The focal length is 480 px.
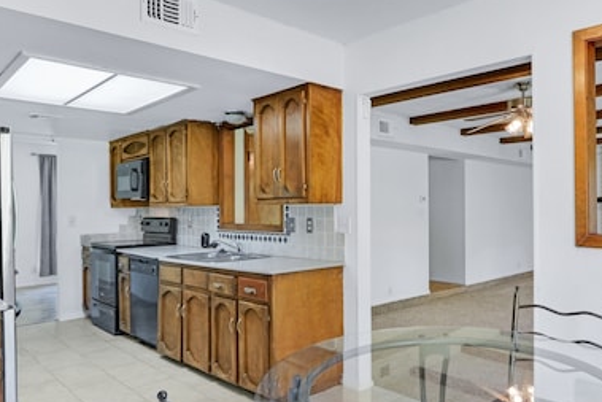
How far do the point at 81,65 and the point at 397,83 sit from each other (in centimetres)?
183

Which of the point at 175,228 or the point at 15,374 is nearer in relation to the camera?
the point at 15,374

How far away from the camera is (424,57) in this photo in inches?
109

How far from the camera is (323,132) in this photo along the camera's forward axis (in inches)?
129

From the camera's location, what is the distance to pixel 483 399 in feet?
5.69

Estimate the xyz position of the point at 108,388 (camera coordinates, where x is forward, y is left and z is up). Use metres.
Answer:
(3.56, 1.31, -1.31)

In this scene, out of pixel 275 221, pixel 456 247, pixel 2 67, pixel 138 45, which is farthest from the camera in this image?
pixel 456 247

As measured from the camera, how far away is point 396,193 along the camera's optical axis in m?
5.98

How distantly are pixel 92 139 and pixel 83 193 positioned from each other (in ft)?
2.08

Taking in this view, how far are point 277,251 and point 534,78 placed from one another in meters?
2.54

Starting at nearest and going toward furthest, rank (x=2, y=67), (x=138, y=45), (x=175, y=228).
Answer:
1. (x=138, y=45)
2. (x=2, y=67)
3. (x=175, y=228)

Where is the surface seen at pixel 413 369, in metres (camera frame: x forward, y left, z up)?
(2.02, -0.49, -0.73)

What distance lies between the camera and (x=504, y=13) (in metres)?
2.35

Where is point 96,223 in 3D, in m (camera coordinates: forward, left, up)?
(6.05, 2.36, -0.26)

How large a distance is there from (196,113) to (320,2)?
201 cm

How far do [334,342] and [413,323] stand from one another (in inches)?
129

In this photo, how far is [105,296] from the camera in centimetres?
510

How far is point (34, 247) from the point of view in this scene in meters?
7.03

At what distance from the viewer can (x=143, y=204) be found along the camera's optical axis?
5933 millimetres

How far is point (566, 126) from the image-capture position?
2.08 metres

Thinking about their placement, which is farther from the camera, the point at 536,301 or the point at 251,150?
the point at 251,150

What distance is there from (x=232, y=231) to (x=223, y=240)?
20 centimetres

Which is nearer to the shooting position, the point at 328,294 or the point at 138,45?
the point at 138,45
